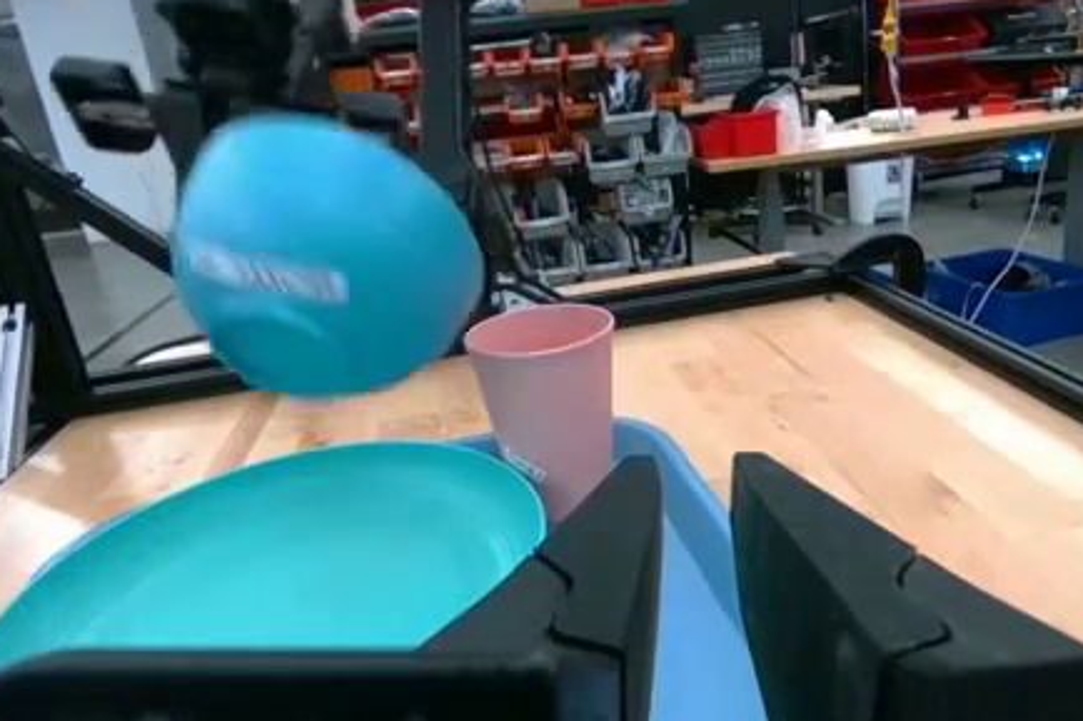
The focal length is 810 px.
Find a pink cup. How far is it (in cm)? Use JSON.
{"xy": [545, 450], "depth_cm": 43.8}
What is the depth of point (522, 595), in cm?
6.7
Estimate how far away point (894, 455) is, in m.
0.491
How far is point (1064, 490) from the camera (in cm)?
43.6
